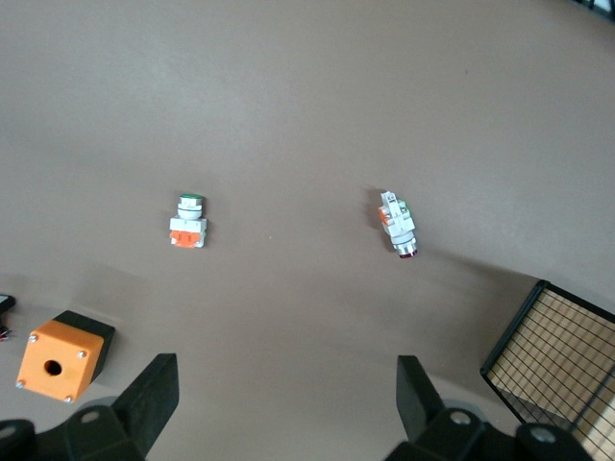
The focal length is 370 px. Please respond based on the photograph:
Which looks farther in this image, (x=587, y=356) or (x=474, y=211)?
(x=474, y=211)

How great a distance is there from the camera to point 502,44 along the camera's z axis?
440 mm

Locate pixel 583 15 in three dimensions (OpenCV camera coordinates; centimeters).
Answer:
(32.1, -25.8, 43.6)

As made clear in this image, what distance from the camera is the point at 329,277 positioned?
1.617ft

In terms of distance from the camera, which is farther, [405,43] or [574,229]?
[574,229]

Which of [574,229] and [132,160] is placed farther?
[574,229]

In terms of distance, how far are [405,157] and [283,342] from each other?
0.29m

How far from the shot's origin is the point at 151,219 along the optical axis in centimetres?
47.2

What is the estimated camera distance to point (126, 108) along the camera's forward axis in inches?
17.49

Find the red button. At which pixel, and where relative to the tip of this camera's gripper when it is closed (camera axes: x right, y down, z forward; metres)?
(396, 224), offset (0.112, -0.075, 0.279)

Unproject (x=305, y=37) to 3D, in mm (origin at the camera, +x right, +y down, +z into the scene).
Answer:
(-6, -230, 433)

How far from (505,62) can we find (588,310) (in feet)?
1.00

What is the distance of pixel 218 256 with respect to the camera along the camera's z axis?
0.48 m

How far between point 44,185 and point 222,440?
1.382ft

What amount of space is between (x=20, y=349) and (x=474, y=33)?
28.06 inches

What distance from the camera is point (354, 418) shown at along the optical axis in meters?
0.54

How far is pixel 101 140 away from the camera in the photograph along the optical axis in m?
0.45

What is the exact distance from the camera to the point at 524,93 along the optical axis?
0.45 meters
